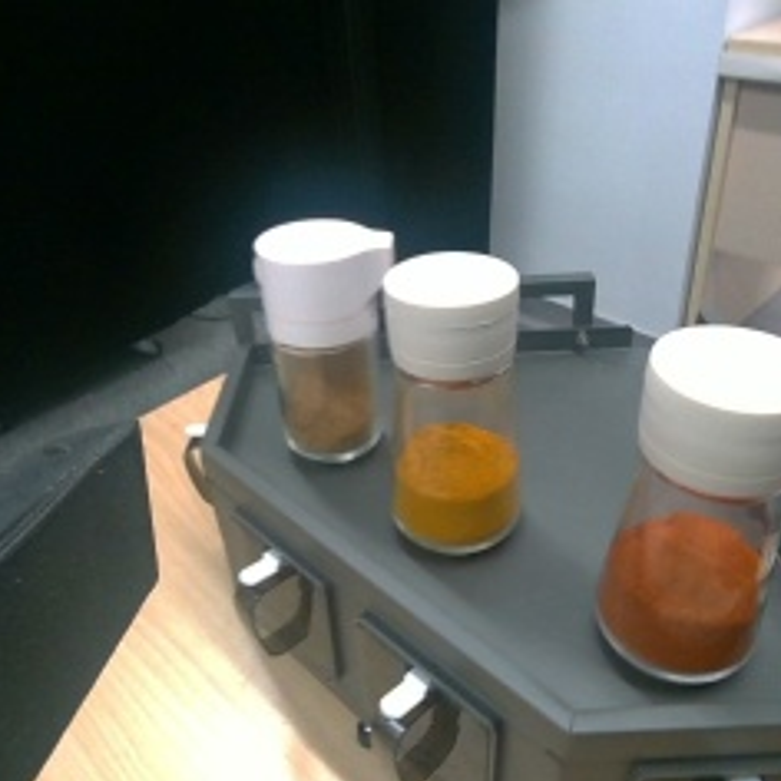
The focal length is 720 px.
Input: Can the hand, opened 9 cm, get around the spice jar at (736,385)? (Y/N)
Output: Y
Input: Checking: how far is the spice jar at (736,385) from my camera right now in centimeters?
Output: 24.5
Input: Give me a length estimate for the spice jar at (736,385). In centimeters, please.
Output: 14.4
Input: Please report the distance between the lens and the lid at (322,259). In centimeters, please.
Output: 36.8
